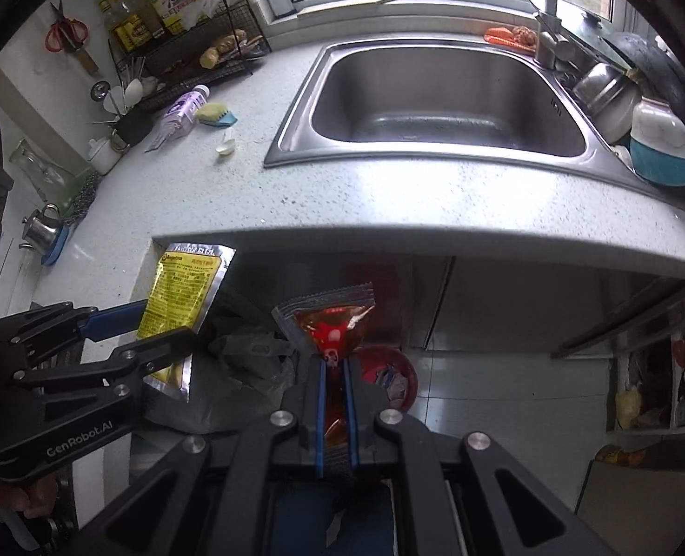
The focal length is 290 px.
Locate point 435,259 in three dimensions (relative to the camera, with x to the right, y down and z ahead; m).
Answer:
(0.109, -0.023, 0.324)

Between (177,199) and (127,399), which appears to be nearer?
(127,399)

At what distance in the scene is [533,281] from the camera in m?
0.324

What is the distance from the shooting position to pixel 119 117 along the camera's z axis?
1.361 feet

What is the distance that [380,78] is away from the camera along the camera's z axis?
49.1 centimetres

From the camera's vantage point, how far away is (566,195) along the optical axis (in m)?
0.212

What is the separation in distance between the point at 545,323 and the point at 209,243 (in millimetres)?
635

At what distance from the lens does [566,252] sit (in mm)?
209

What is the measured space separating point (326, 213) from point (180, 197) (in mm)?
222

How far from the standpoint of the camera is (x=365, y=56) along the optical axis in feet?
1.465

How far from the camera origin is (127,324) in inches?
5.54

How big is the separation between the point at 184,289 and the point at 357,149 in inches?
8.73

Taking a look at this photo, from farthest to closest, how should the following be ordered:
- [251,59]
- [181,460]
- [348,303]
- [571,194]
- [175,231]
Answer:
[251,59]
[175,231]
[571,194]
[348,303]
[181,460]

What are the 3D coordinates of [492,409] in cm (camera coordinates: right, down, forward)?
(50.3, 43.2, 78.0)

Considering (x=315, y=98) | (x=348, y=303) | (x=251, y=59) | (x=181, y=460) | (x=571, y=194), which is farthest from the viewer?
(x=251, y=59)

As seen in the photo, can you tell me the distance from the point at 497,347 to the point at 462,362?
0.484 ft

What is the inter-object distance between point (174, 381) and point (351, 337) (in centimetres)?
11.2

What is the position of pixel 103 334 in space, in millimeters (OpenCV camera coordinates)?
(-148, 33, 127)

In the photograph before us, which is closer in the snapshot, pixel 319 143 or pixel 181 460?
pixel 181 460

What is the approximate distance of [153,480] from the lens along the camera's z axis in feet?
0.146

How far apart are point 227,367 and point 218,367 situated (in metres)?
0.046

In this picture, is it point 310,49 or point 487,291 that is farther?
point 310,49

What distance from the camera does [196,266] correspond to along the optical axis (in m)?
0.153
